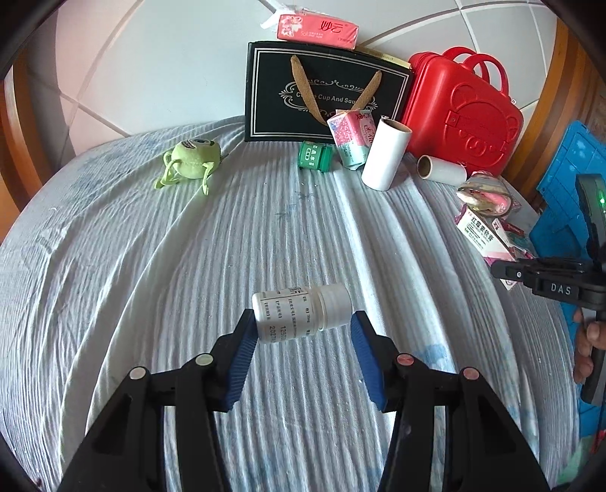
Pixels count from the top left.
When the green plush located at (193, 159) and the shut red case located at (462, 114) are compared by distance to the camera, the closer is the green plush.
When the upright white roll located at (386, 159) and the white pill bottle located at (299, 314) are compared by distance to the camera, the closer is the white pill bottle.
When the spot at pixel (416, 333) and the tissue pack located at (352, 136) are compared by distance to the camera, the closer is the spot at pixel (416, 333).
When the green jar located at (314, 156) and the spot at pixel (150, 340) are compared by distance to the camera, the closer is the spot at pixel (150, 340).
When the black paper gift bag located at (326, 87) and the spot at pixel (285, 287) are compared by distance to the camera, the closer is the spot at pixel (285, 287).
When the spot at pixel (193, 366) and the spot at pixel (463, 358) are compared by distance to the camera, the closer is the spot at pixel (193, 366).
Of the spot at pixel (464, 361) and the spot at pixel (424, 131), nearest the camera position is the spot at pixel (464, 361).
